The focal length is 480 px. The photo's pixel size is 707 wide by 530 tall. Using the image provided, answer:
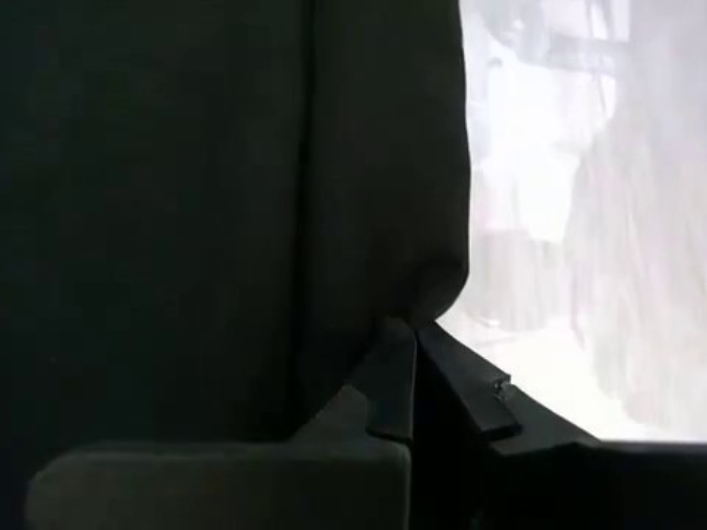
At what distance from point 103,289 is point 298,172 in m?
0.052

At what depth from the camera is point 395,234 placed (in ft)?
0.400

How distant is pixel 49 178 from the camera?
0.097 metres

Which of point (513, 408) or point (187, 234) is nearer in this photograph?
point (513, 408)

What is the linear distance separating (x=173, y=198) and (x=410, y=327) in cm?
5.9

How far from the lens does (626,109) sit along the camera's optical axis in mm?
188

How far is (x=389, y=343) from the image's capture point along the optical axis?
0.299 feet

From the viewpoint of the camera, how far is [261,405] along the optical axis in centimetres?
10.7

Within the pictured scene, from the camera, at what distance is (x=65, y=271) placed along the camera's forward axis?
96 millimetres

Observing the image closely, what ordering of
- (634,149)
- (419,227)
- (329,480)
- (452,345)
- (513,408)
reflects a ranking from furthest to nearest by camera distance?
(634,149), (419,227), (452,345), (513,408), (329,480)

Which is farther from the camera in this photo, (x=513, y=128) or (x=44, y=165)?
(x=513, y=128)

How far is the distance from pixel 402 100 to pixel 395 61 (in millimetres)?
12

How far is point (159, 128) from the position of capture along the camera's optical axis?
0.107 metres

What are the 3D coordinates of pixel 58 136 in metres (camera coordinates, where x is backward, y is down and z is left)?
(-0.098, -0.026, 0.060)

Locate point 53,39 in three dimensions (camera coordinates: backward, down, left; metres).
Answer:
(-0.100, -0.047, 0.062)

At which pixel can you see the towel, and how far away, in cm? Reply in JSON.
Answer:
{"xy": [159, 206], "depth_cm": 10.5}

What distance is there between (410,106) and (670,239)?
0.132 meters

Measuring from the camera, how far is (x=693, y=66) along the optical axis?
8.71 inches
